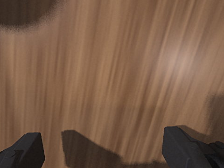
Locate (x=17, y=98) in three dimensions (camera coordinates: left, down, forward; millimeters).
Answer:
(74, 11, 114)

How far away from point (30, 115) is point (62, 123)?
0.027 meters

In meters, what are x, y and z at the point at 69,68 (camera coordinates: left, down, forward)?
(0.031, -0.011, 0.109)

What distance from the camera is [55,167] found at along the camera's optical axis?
0.437ft

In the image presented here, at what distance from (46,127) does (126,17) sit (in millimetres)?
106

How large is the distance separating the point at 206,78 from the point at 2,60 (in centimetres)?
15.3

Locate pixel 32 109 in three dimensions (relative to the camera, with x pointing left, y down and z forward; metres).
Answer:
(0.063, 0.020, 0.117)

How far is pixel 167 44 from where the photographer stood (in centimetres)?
10.8

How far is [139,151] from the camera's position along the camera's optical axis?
132 mm

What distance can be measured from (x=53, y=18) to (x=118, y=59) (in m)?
0.053

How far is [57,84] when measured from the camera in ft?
0.369

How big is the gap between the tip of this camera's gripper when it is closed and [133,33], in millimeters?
80

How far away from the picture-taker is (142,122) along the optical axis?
0.408ft

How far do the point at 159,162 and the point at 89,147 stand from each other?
0.065 metres

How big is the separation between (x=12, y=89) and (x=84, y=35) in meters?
0.069

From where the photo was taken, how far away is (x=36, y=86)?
11.2 cm

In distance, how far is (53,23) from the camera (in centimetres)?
10.1

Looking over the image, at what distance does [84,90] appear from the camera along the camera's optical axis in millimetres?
115

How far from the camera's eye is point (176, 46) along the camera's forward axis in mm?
108
